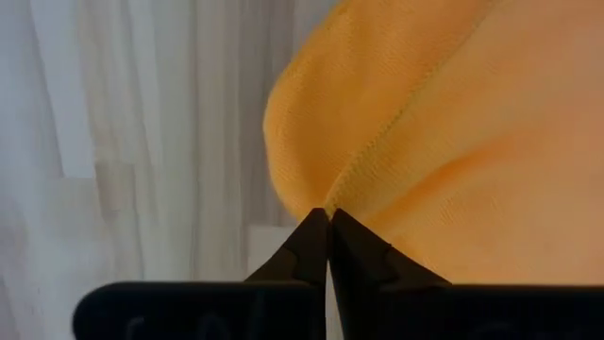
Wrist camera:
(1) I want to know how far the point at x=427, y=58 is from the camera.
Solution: Close to 13.5 cm.
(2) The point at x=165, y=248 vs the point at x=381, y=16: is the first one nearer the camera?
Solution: No
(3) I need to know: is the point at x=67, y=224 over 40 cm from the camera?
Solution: No
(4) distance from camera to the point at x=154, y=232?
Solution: Roughly 18.3 cm.
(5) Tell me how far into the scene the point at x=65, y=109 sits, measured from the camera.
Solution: Maybe 16.9 cm.
